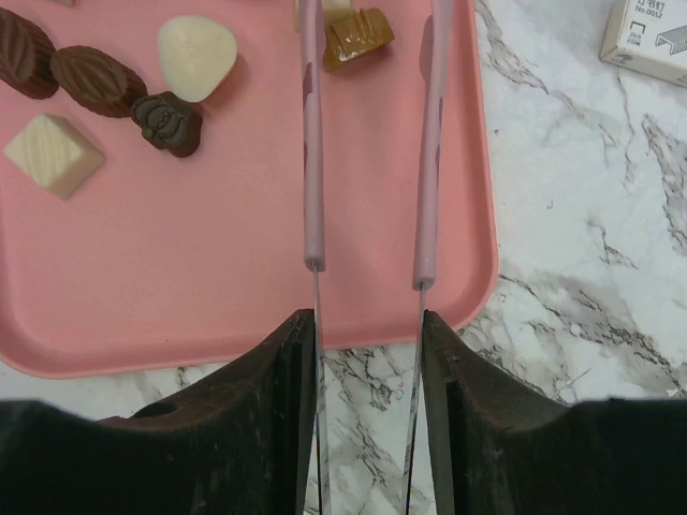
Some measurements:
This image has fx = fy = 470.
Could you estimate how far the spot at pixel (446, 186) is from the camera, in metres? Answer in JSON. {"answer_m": 0.212}
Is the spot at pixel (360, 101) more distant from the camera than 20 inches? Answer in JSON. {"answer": false}
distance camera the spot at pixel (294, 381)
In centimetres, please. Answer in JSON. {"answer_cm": 10.6}
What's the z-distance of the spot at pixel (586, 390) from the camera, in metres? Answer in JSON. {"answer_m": 0.215}
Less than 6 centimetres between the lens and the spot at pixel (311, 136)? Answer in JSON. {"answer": false}
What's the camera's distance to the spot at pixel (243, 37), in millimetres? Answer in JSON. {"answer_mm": 213}
